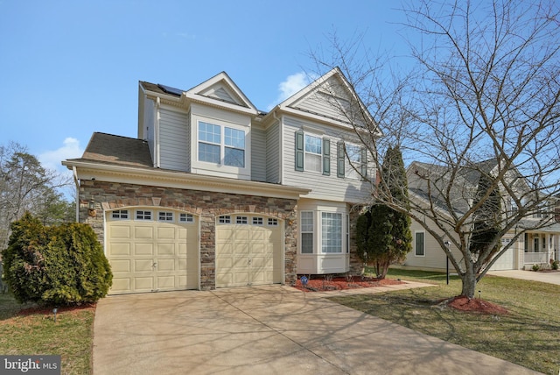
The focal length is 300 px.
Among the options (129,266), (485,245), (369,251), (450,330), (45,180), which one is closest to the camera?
(450,330)

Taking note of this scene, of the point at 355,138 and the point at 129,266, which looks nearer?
the point at 129,266

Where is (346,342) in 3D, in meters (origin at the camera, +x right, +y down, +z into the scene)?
(1.17, 2.70, 5.20)

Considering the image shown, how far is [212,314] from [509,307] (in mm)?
8213

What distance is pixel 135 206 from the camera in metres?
8.13

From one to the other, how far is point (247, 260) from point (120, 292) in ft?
12.3

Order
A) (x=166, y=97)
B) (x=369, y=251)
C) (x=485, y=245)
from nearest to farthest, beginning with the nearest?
1. (x=166, y=97)
2. (x=369, y=251)
3. (x=485, y=245)

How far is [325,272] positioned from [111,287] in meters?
7.43

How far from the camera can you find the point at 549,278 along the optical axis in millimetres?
16156

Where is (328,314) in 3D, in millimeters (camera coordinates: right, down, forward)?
(1135, 2956, 6945)

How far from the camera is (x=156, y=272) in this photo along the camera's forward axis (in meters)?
8.46

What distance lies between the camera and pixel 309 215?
11898 mm

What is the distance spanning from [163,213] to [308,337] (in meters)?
5.53

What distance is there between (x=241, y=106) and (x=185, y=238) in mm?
5239

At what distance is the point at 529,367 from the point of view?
4.48m

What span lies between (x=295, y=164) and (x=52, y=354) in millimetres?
8860

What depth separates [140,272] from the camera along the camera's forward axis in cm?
824

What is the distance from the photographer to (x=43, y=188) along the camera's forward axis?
2341 centimetres

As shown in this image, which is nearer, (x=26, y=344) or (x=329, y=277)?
(x=26, y=344)

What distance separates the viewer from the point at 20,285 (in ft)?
20.1

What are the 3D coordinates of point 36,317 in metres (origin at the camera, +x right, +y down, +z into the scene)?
(-4.98, 2.65, 6.07)

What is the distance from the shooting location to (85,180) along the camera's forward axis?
24.8ft
